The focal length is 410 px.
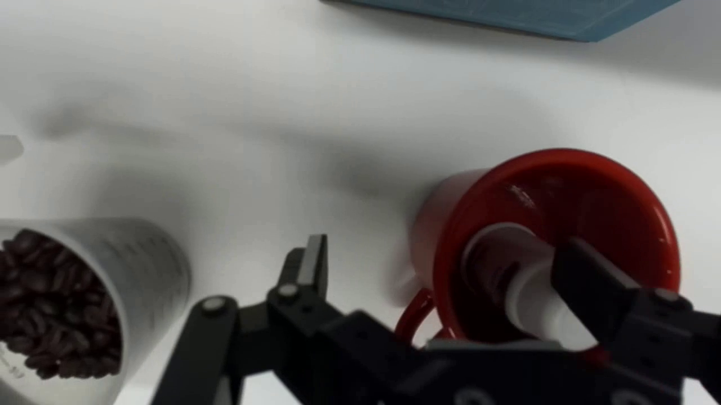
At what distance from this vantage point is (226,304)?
110 mm

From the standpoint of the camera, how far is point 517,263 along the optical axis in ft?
0.572

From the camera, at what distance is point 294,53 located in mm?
219

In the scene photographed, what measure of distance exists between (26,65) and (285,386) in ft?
0.714

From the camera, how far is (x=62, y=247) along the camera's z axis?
0.171 metres

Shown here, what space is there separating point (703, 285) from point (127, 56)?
1.123ft

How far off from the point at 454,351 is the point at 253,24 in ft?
0.633

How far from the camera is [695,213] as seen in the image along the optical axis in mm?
235

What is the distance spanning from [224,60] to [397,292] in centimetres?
15.7

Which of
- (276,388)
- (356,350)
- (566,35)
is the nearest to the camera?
(356,350)

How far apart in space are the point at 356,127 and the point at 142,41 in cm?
11.9

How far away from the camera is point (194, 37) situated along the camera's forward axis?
216 mm

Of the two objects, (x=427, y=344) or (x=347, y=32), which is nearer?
(x=427, y=344)

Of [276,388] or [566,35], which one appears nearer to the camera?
[566,35]

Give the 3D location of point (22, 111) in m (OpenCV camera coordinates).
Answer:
(-0.176, -0.048, 0.215)

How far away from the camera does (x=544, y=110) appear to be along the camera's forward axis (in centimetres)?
22.8

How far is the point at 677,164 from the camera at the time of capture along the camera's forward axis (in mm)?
233

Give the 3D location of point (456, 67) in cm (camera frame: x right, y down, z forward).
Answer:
(5.2, -7.4, 22.4)

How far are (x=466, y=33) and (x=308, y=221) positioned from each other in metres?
0.133

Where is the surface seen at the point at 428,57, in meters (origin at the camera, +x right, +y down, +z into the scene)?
(0.037, -0.079, 0.223)

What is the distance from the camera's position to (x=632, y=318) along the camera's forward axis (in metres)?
0.100

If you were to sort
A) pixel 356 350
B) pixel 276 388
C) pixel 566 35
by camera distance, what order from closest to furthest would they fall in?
pixel 356 350
pixel 566 35
pixel 276 388
